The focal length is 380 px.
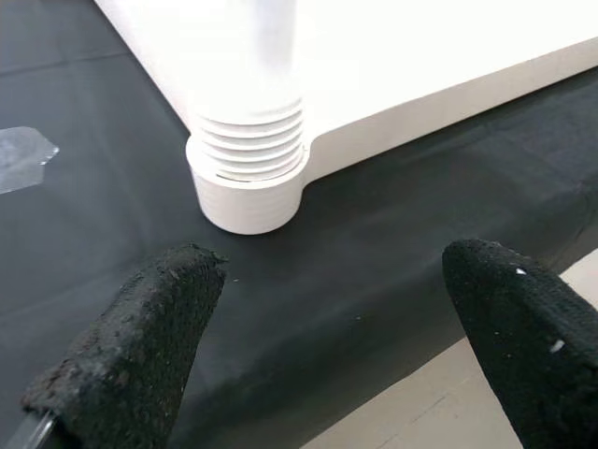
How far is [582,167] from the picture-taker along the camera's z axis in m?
0.266

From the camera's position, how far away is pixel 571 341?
6.0 cm

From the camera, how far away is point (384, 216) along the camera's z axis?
223 millimetres

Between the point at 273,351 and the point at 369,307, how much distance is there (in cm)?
5.3

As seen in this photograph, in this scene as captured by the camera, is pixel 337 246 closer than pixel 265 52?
No

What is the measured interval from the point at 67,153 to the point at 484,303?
0.238 metres

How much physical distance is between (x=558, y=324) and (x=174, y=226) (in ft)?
0.583

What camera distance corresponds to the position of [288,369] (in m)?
0.172

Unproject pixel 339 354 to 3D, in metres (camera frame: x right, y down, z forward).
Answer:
(0.018, 0.063, 0.186)

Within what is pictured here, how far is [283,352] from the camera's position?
17.2 centimetres

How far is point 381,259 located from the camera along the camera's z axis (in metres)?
0.204

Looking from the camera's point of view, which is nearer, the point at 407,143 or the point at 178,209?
the point at 178,209

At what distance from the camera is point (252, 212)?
188 millimetres

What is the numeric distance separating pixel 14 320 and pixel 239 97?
5.39 inches

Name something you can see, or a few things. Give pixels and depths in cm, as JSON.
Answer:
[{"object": "socket", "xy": [247, 168], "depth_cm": 16.8}]

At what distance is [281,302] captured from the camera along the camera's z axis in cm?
18.2

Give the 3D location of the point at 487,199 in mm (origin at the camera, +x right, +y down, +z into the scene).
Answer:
(116, -16, 239)

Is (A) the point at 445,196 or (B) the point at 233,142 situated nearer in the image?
(B) the point at 233,142
